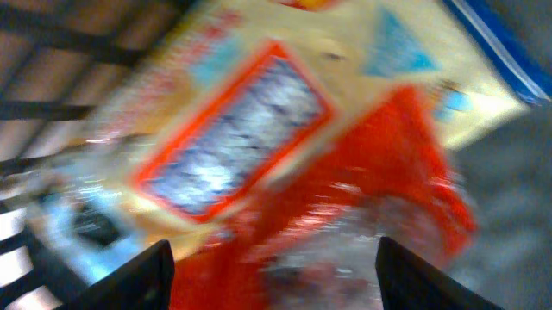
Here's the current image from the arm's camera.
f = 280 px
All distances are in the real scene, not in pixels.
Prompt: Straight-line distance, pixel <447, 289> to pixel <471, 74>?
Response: The distance is about 11.2 cm.

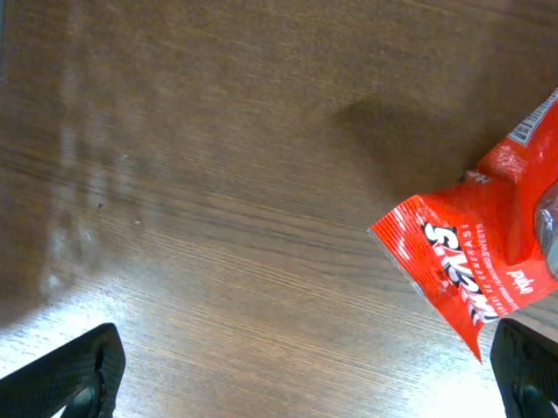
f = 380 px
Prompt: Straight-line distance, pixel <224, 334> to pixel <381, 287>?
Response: The distance is about 11.8 cm.

